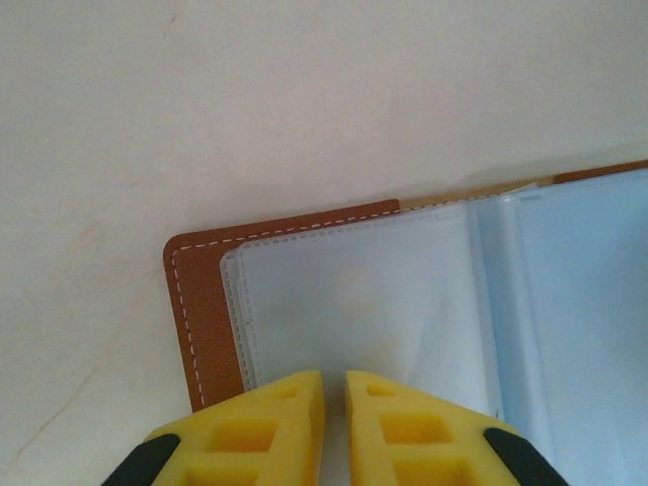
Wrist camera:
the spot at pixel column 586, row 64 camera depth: 11.0 cm
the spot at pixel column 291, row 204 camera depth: 9.8 cm
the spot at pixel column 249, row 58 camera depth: 9.4 cm
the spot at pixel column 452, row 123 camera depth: 10.4 cm
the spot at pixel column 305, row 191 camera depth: 9.8 cm
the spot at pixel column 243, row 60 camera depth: 9.4 cm
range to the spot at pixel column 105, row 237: 9.1 cm
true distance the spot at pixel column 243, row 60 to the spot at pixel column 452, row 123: 5.5 cm
